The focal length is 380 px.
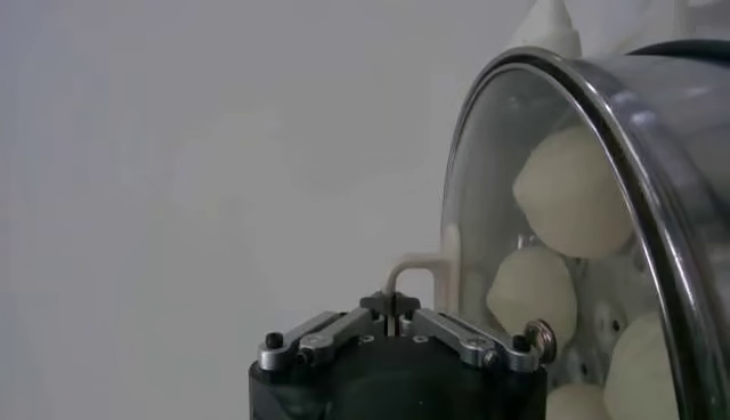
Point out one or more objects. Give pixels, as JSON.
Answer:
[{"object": "lid", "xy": [616, 137]}]

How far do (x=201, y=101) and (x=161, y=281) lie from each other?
286mm

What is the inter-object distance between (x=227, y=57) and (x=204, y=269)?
1.101ft

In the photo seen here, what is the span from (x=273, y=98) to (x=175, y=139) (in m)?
0.17

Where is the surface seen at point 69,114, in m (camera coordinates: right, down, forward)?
(-0.465, -0.159, 0.585)

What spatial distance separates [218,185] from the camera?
582mm

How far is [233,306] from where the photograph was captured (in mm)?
570

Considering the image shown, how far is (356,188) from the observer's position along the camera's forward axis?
0.59 meters

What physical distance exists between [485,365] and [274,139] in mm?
514

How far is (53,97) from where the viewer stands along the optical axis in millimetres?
586

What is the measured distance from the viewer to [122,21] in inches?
23.45

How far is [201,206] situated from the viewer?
58.0cm

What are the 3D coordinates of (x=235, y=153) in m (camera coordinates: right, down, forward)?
(-0.202, -0.098, 0.586)

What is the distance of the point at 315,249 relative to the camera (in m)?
0.58

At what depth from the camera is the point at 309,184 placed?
0.59 m
